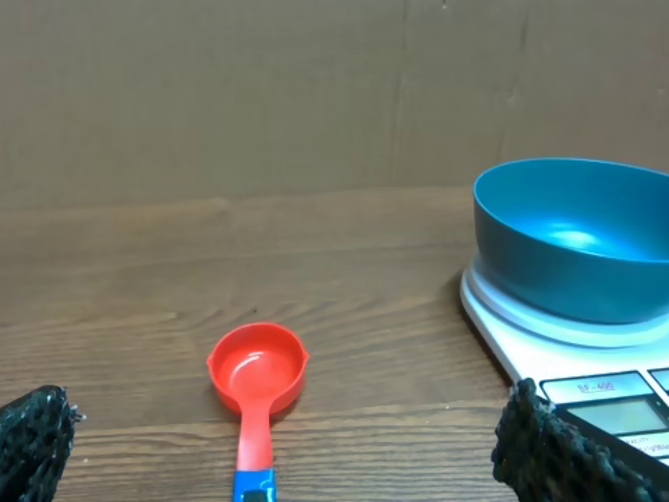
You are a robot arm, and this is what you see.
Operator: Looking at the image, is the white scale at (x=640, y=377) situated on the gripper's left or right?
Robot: Right.
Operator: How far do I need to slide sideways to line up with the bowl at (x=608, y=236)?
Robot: 26.7 centimeters to the right.
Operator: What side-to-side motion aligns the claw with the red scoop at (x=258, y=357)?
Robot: 2.4 centimeters to the left.
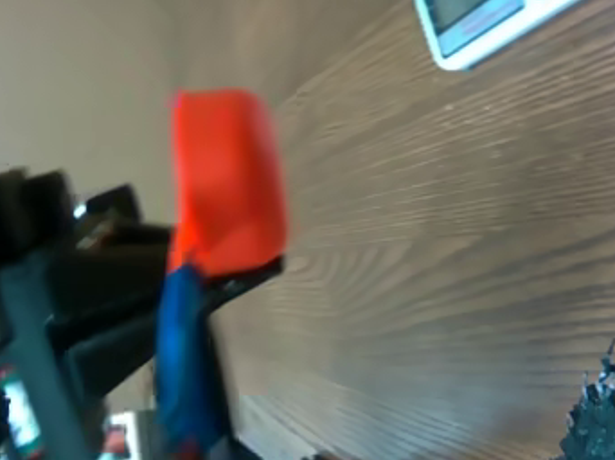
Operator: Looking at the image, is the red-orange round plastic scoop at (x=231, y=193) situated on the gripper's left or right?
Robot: Left.
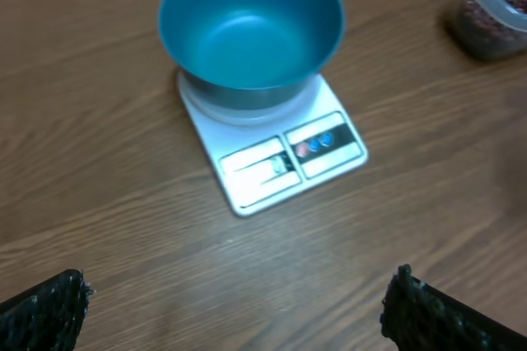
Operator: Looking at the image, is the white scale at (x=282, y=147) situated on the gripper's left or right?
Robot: Right.
